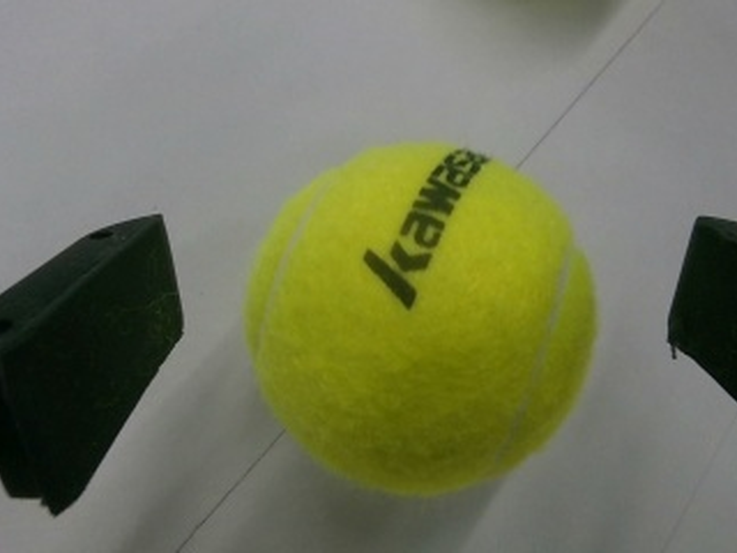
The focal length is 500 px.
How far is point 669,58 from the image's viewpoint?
0.554 ft

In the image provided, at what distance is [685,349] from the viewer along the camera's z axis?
0.084 meters

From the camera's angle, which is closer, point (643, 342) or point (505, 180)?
point (505, 180)

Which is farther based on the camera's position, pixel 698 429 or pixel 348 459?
pixel 698 429

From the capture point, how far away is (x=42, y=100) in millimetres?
139

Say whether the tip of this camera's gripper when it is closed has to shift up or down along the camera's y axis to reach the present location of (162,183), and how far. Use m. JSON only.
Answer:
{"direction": "up", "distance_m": 0.020}

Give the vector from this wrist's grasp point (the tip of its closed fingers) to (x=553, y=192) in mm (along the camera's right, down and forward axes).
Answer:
(46, -21, 41)

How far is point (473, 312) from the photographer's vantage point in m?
0.069

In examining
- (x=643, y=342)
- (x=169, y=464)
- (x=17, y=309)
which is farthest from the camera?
(x=643, y=342)

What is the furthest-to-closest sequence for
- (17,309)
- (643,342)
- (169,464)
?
(643,342), (169,464), (17,309)

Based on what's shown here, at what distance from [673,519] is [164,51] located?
0.189 metres

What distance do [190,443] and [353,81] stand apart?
0.360ft

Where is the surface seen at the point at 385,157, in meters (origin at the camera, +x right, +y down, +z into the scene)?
(0.003, -0.019, 0.081)

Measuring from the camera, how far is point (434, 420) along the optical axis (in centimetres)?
7.1

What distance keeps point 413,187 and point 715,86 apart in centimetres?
15.7

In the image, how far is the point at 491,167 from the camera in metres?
0.082

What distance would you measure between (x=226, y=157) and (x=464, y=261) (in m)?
0.093

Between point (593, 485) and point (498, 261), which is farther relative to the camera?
point (593, 485)

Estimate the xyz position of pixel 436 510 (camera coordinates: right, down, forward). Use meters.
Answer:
(0.016, 0.056, 0.118)

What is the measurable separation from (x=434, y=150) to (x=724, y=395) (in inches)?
4.59

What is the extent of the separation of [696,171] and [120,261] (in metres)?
0.167

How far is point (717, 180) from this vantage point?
15.6cm

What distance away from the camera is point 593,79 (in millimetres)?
162

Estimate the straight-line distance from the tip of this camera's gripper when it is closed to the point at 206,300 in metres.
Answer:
0.056

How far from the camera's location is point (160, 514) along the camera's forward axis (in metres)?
0.112

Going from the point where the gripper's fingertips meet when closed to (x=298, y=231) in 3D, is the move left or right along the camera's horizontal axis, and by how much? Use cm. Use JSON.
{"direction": "left", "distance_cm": 2.1}

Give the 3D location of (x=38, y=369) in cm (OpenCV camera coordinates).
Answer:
(-3.8, 1.1, 6.0)
